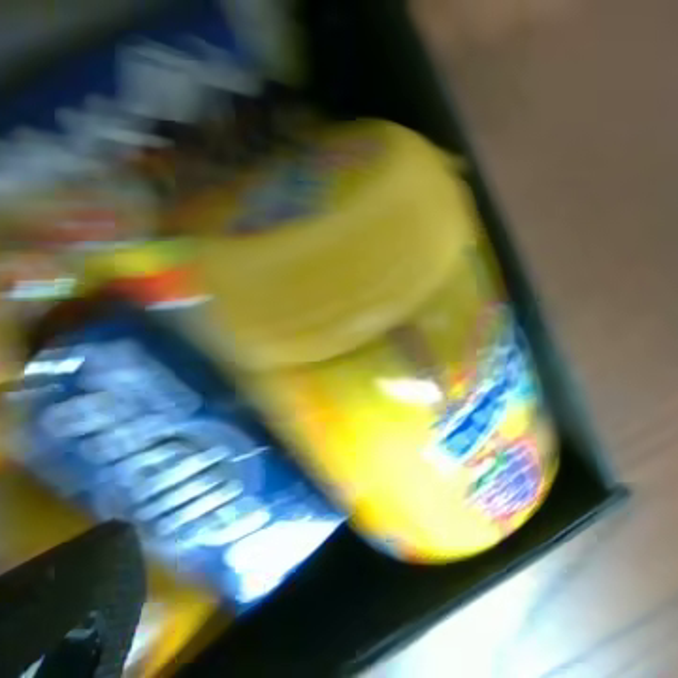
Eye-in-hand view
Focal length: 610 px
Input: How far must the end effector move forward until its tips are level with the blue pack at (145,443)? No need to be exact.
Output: ~0.04 m
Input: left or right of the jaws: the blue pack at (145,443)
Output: left
